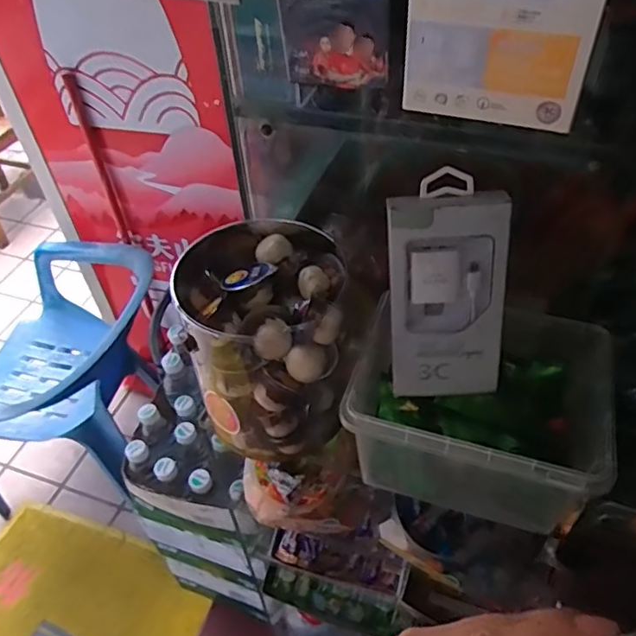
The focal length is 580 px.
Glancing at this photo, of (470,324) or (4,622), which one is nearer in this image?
(470,324)

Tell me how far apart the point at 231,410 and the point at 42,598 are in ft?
4.36

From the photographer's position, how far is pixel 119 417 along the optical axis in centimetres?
196.6

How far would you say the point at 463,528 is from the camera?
2.000 feet

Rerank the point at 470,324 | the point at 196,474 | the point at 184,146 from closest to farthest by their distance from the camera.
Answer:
the point at 470,324, the point at 196,474, the point at 184,146

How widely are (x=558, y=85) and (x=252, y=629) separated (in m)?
1.26

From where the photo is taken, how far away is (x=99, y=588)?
1487mm

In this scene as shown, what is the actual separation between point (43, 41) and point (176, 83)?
0.32 m

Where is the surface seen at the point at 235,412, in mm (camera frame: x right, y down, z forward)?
(-75, 86, 522)

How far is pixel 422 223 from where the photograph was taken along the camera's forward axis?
0.45 metres

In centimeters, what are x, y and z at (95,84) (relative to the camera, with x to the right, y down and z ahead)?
(-49.4, -51.8, 127.9)

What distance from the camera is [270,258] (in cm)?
51.1

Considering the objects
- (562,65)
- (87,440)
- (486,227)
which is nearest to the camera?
(562,65)

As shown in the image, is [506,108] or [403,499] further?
[403,499]

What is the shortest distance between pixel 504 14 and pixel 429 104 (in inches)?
2.54

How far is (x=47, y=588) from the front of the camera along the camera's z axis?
1.49 metres

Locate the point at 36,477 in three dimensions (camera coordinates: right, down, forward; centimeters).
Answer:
(-90.5, 51.3, 185.6)

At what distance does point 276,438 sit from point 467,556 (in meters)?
0.23

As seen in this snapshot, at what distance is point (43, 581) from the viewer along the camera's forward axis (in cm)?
151.4

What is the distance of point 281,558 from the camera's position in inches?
31.77

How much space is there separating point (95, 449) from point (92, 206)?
0.64 meters

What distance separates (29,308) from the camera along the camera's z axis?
8.046 ft

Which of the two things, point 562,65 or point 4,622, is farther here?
point 4,622
